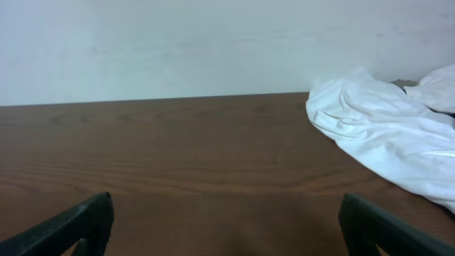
How far in front of the end effector tip, along its axis, is the white cloth located at x=397, y=136? I need it in mm. 236 millimeters
Lateral offset direction of the white cloth located at x=397, y=136 relative to the TCP: left or right? right
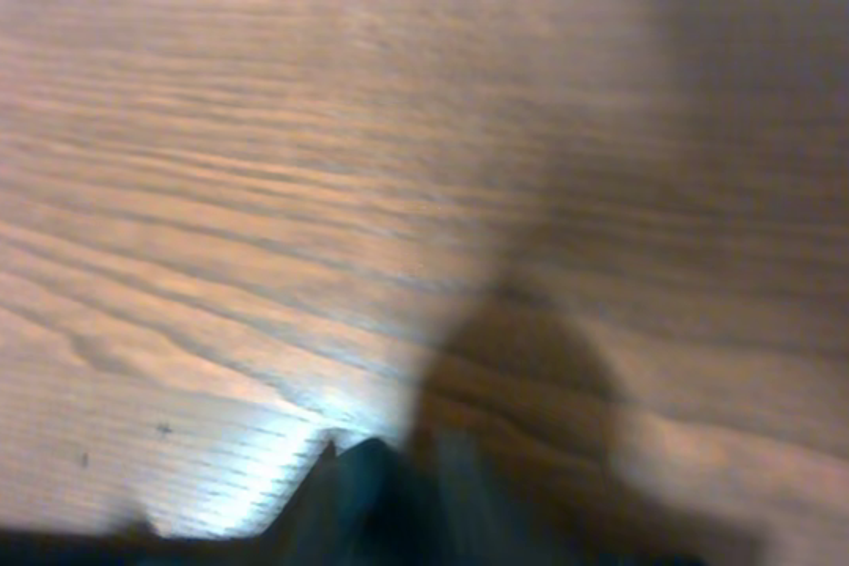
How far in front of the end effector tip, along its axis, is the garment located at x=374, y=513? I need it in mm. 57 millimeters
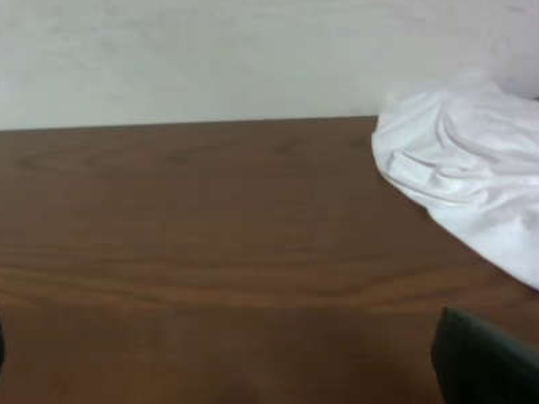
How far in front of the end effector tip, along its axis, is the white cloth located at x=515, y=181? I need it in mm. 265 millimeters
